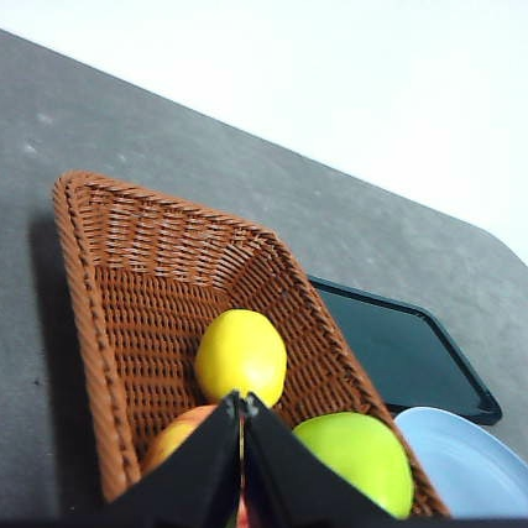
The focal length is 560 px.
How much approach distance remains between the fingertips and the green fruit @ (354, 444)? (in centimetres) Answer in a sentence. Along the gripper's pointing direction, the green fruit @ (354, 444) lies ahead of the fingertips by 12.8 centimetres.
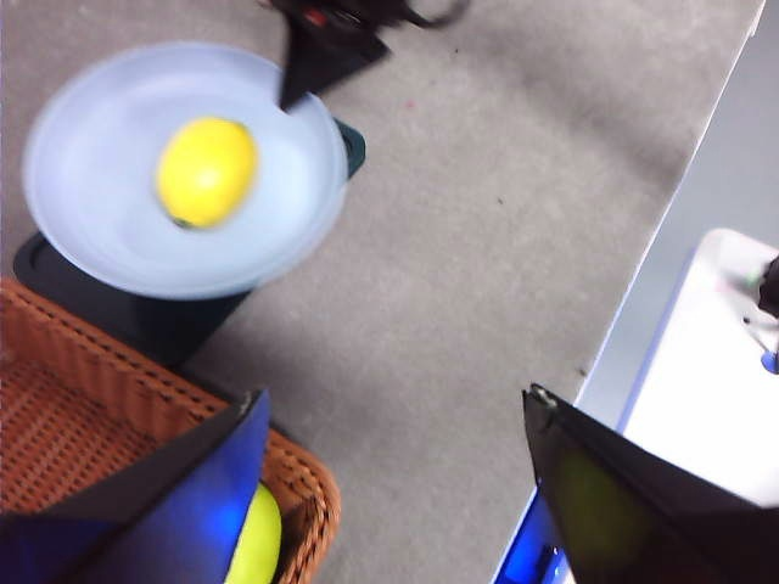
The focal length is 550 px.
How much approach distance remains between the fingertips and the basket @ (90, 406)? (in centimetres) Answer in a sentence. Along the gripper's pointing direction, the basket @ (90, 406) lies ahead of the fingertips by 21.5 centimetres.
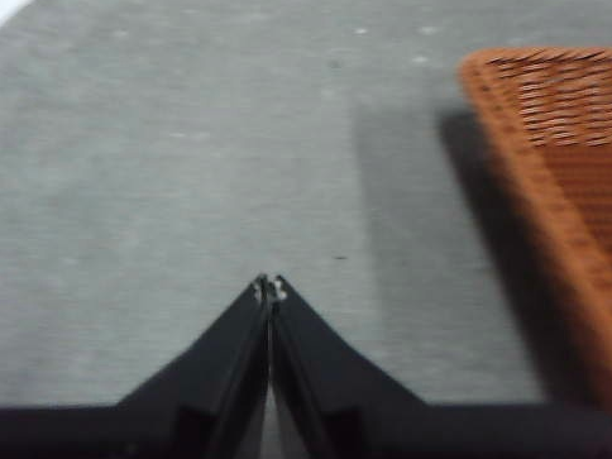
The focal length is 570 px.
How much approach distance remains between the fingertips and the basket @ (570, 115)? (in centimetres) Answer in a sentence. Along the gripper's pointing direction, the basket @ (570, 115) lies ahead of the fingertips by 24.8 centimetres.
